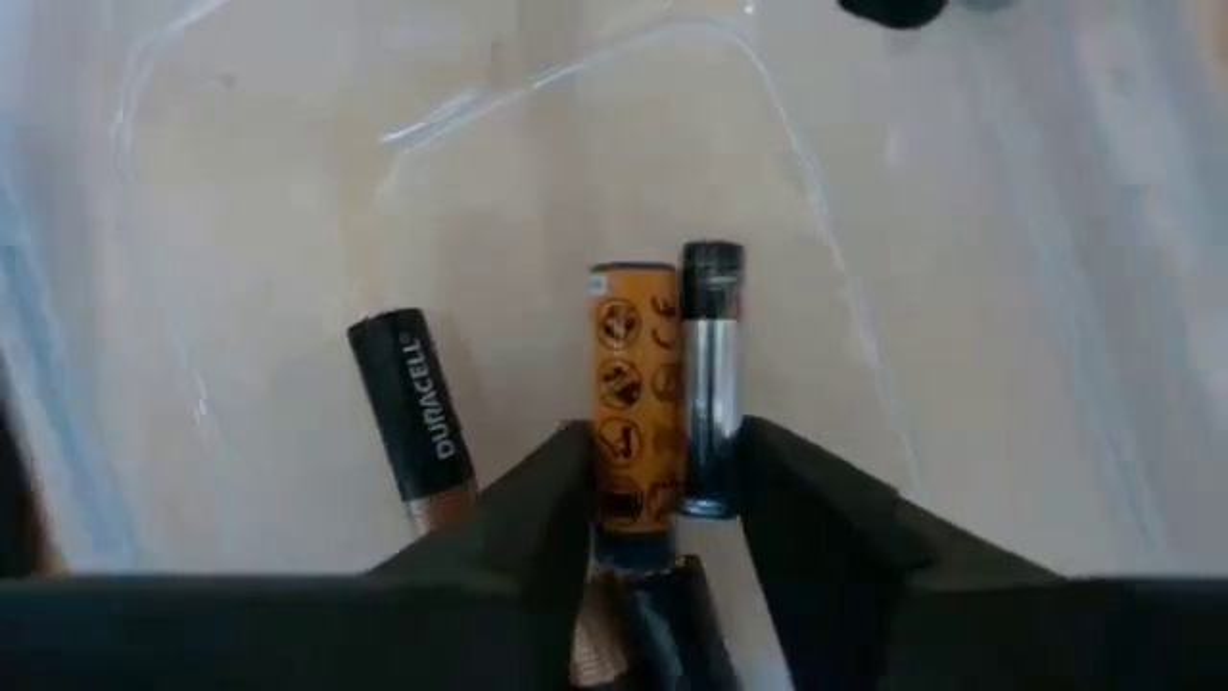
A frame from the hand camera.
Someone behind the camera is looking at the black Duracell battery at (417, 417). Which way should they turn their head to see the orange battery at (630, 415), left or right? Answer: right
With the camera looking straight north, which compass direction, west or east, leads from the black Duracell battery at (417, 417) toward the orange battery at (630, 415)? Answer: east
